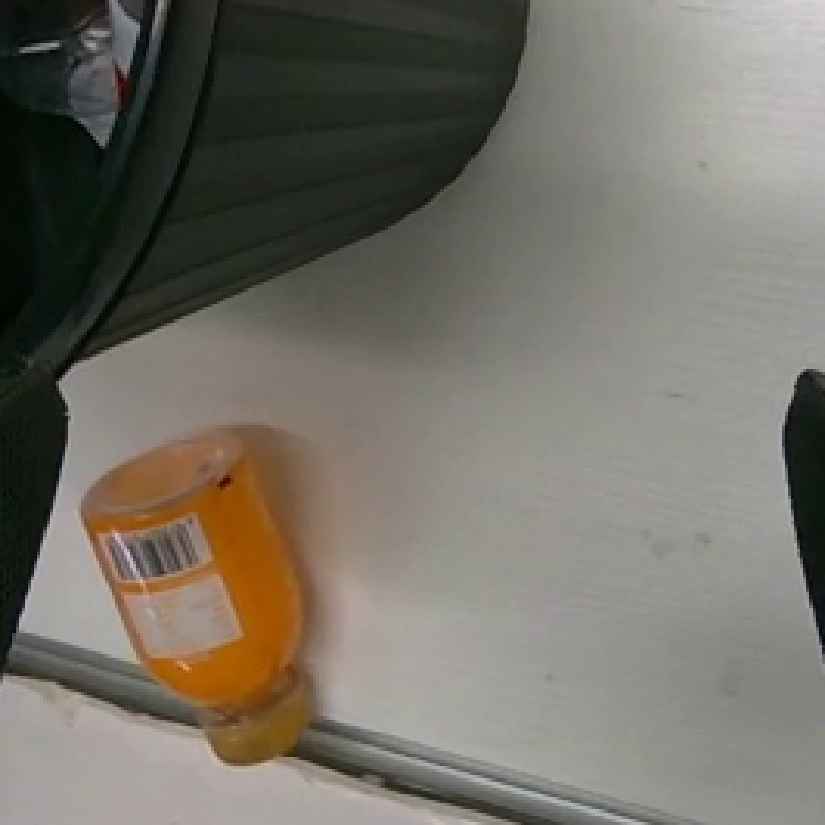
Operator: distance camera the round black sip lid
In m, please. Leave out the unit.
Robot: not in this picture
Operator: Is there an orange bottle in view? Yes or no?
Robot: yes
